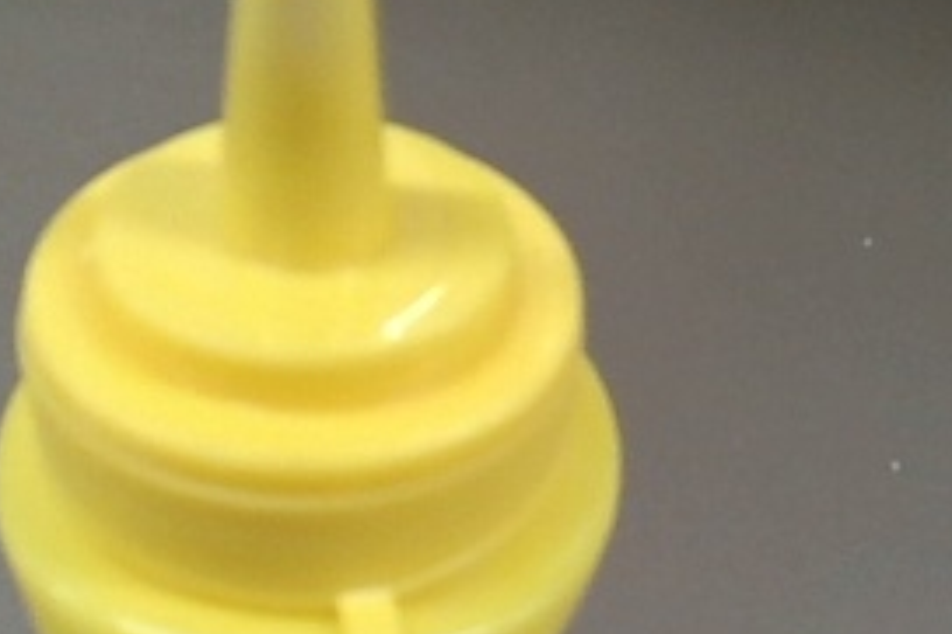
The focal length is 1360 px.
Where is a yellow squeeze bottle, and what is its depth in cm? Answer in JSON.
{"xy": [302, 485], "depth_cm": 9.1}
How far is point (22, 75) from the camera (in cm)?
29.4
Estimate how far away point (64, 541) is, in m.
0.098
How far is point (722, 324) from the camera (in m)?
0.268
